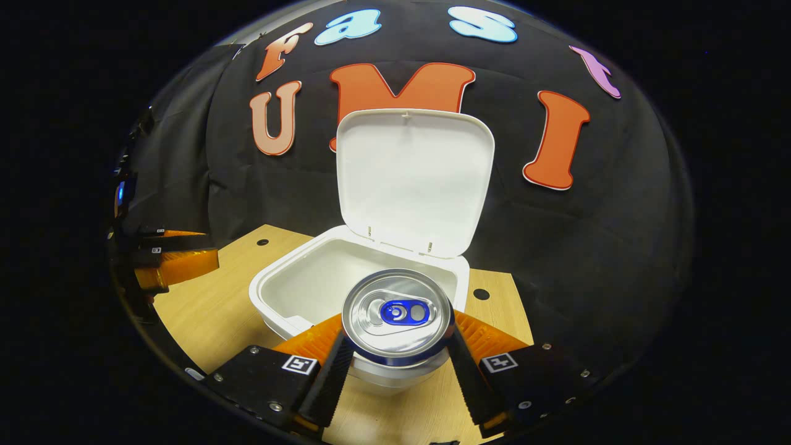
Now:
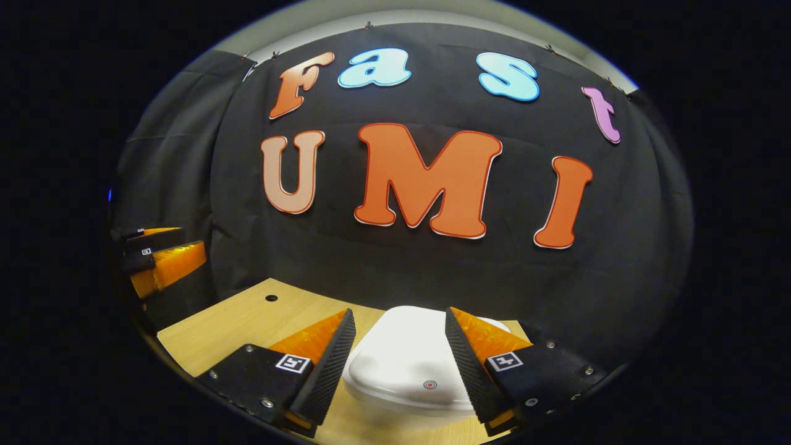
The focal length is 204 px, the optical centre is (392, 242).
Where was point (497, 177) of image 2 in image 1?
[474, 105]
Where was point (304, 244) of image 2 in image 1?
[290, 184]
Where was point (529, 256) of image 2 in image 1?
[519, 192]
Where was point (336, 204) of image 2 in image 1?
[314, 140]
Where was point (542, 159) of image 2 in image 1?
[526, 91]
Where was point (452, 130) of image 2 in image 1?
[420, 63]
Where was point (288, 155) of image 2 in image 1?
[271, 106]
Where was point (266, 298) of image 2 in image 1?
[257, 242]
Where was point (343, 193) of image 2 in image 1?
[319, 129]
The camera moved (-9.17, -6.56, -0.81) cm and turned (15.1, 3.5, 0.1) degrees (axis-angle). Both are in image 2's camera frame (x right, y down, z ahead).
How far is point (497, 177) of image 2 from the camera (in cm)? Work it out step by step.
Match in image 1: (474, 105)
Lens distortion: too large to triangulate
Estimated depth ≈ 39.9 cm
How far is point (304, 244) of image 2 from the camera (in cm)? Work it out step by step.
Match in image 1: (290, 184)
Lens distortion: too large to triangulate
Estimated depth ≈ 62.6 cm
